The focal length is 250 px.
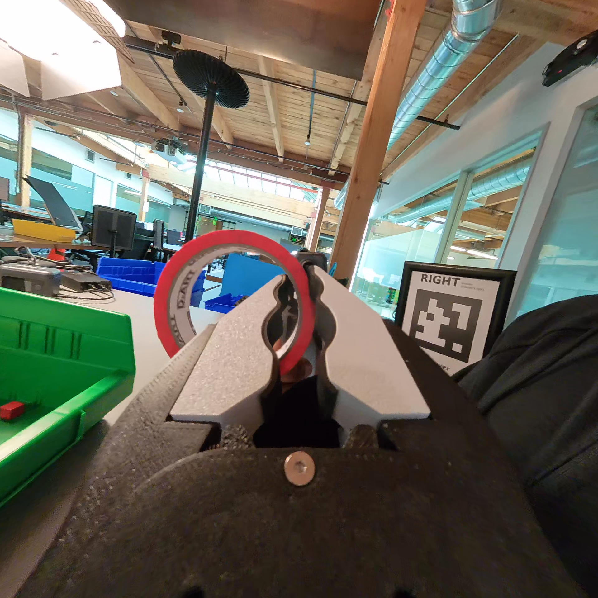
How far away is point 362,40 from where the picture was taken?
188.1cm

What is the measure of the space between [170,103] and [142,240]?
13.042ft

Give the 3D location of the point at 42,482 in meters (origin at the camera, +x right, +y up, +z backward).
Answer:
(-0.179, -0.128, -0.175)

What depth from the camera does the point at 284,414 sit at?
176 mm

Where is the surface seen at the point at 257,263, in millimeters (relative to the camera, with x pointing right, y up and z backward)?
(-154, 131, -928)

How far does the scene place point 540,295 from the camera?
183.6cm

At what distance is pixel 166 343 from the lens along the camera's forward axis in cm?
14.9

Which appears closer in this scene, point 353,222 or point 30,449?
point 30,449

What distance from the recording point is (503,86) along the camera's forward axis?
2.40 metres

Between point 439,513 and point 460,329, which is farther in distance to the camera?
point 460,329

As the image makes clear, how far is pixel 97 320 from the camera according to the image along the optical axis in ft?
0.77

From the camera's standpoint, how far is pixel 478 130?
264.0cm

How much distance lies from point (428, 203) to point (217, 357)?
14.967 feet

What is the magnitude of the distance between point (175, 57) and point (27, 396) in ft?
5.59

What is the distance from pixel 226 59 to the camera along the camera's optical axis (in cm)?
318.8

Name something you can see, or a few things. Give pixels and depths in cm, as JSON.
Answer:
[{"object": "red tape roll", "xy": [163, 310], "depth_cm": 14.9}, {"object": "green bin", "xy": [64, 339], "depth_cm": 23.5}, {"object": "dark sleeve", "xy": [533, 372], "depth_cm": 26.7}]

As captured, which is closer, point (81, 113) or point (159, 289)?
point (159, 289)

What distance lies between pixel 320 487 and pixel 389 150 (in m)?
5.26
